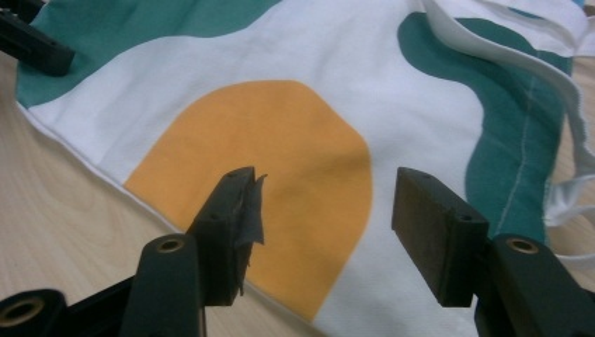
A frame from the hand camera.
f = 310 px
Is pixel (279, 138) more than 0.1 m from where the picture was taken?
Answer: Yes.
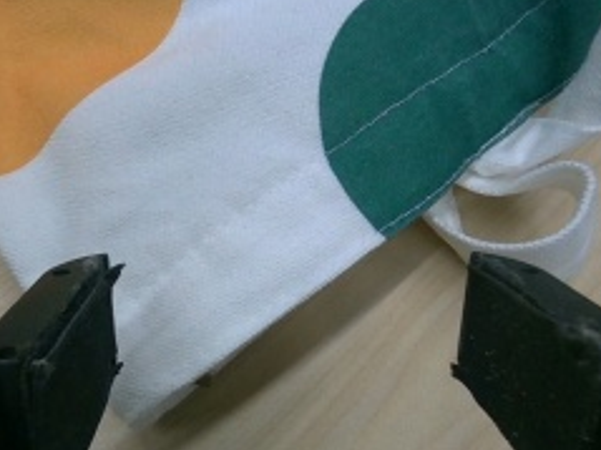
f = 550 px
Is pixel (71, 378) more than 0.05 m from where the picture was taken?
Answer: Yes.
